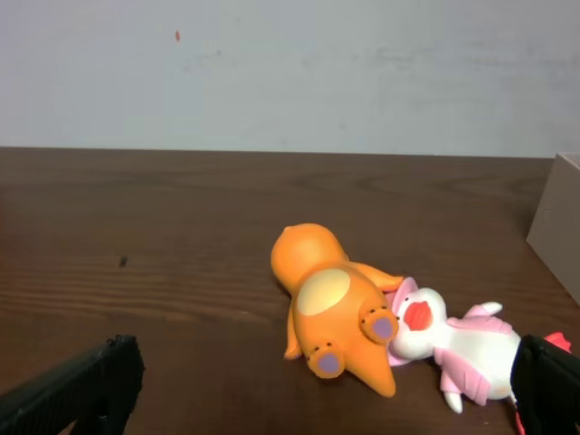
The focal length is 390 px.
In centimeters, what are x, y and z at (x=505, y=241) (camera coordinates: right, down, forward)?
(23.4, 2.6, 40.6)

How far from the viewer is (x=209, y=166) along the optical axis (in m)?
0.578

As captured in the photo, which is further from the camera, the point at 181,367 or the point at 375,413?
the point at 181,367

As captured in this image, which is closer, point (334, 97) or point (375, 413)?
point (375, 413)

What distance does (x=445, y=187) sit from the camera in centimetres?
51.0

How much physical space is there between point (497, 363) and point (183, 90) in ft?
1.722

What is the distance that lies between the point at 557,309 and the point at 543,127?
355 millimetres

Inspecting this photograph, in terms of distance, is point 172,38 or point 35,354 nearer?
point 35,354

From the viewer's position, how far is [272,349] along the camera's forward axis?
300 millimetres

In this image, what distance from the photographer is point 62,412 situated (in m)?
0.073

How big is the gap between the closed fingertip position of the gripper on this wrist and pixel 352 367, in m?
0.173

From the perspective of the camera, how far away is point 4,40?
0.566m

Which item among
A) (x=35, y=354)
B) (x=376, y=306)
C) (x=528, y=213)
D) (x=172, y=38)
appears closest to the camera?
(x=376, y=306)

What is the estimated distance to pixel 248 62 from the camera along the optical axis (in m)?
0.550

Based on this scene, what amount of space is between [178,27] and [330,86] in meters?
0.218

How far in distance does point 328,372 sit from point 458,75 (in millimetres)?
466

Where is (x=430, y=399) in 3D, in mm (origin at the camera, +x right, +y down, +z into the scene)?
(96, 123, 258)

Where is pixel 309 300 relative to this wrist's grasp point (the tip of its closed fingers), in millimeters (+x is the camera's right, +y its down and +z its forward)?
(7, 20, 162)

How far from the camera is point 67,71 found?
581 millimetres

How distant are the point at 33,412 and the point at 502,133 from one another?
0.641 meters

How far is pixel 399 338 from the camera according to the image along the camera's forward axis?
0.260 m

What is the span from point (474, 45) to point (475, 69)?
0.106 feet

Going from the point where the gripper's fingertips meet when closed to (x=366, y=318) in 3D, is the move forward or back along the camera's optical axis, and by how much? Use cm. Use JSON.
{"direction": "forward", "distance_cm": 13.9}

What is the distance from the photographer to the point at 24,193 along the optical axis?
0.522m

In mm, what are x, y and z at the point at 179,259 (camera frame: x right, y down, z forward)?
(-108, 41, 399)

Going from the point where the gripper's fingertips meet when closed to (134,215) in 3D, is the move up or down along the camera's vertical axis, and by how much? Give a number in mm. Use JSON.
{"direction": "up", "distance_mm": 36}

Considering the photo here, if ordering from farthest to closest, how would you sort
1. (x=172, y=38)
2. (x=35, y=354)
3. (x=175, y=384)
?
(x=172, y=38)
(x=35, y=354)
(x=175, y=384)
